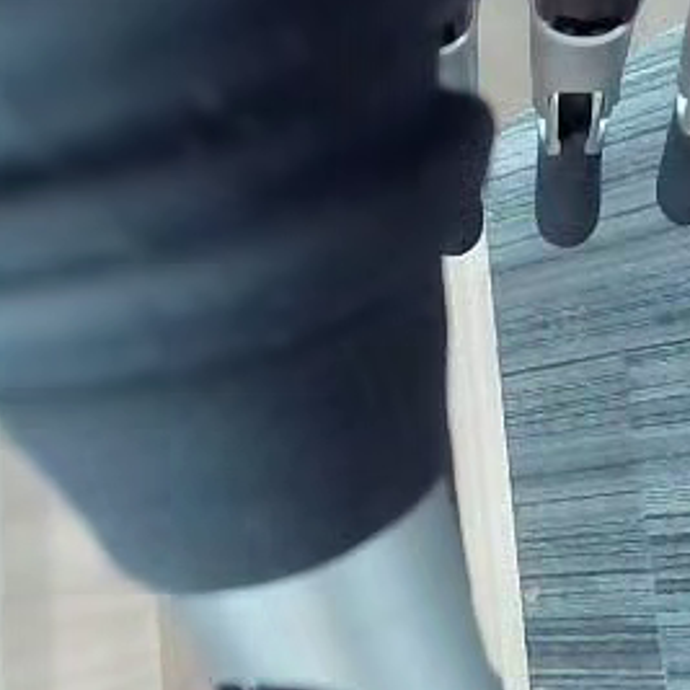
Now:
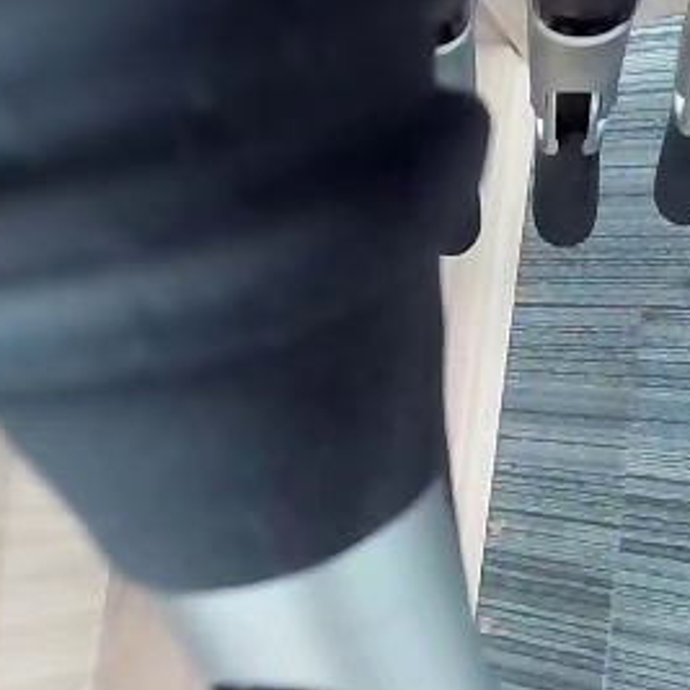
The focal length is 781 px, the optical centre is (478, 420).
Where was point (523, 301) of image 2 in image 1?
[508, 369]
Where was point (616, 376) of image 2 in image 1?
[613, 423]
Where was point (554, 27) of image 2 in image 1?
on the gripper
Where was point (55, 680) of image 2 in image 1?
out of view
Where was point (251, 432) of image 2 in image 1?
on the gripper
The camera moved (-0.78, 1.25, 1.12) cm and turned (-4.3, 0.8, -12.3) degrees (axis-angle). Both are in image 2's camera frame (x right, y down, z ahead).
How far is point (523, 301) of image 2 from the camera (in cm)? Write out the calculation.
Match in image 1: (508, 369)
Lens distortion: small
Without the rotation = (508, 369) rotated by (4.3, -0.8, 12.3) degrees = (514, 317)
Shift in y = 317 - 301 = 16 px
Pixels from centre = 317 - 420 = -103 px
Depth = (focal length * move down - pixels from centre * move ahead) / shift = (781 * 1.25 - (-103) * 1.12) / 16 = (976.25 - (-115.36)) / 16 = 1091.61 / 16 = 68.2 cm
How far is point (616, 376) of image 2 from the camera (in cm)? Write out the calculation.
Match in image 1: (613, 423)
Lens distortion: small
Without the rotation = (613, 423) rotated by (4.3, -0.8, 12.3) degrees = (605, 392)
Shift in y = 392 - 376 = 16 px
Pixels from centre = 392 - 420 = -28 px
Depth = (focal length * move down - pixels from centre * move ahead) / shift = (781 * 1.25 - (-28) * 1.12) / 16 = (976.25 - (-31.36)) / 16 = 1007.61 / 16 = 63.0 cm
